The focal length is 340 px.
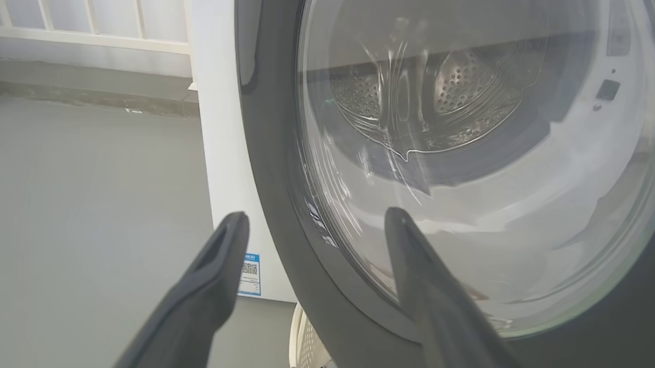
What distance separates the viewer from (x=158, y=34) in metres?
1.065

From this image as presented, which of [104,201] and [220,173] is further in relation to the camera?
[104,201]

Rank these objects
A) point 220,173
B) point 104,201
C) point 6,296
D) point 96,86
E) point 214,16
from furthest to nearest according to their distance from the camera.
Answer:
point 96,86
point 104,201
point 6,296
point 220,173
point 214,16

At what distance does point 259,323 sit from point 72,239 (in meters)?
0.440

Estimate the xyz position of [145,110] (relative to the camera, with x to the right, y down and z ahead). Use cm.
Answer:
(-60.6, -24.2, 113.4)

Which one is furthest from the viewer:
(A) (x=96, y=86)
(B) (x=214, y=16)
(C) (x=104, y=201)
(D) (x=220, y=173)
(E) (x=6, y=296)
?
(A) (x=96, y=86)

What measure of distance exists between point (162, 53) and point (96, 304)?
86.4cm

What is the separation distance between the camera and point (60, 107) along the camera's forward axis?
1180 millimetres

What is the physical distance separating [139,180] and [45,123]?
1.627 ft

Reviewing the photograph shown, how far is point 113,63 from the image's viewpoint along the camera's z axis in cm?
118.1

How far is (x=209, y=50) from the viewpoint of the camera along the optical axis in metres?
0.392

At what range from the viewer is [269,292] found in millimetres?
612

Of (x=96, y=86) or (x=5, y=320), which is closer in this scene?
(x=5, y=320)

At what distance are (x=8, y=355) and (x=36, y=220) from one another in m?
0.324

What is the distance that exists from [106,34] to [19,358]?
0.974 meters

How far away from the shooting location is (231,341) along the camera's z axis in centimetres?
58.1

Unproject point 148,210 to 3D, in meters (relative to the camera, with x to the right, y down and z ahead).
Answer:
(-0.416, 0.062, 0.808)

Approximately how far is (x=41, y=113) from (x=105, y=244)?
0.754 metres

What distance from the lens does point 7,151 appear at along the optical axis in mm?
940

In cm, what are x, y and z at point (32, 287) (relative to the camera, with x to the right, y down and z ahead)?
(-52.8, 18.7, 61.6)

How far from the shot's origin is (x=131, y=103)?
1109 mm

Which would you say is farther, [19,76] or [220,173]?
[19,76]

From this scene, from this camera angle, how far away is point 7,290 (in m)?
0.607
